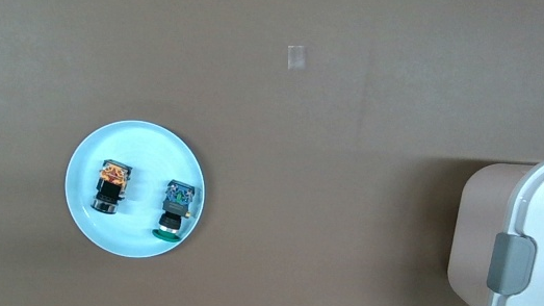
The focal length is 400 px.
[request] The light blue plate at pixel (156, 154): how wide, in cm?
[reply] 18.6 cm
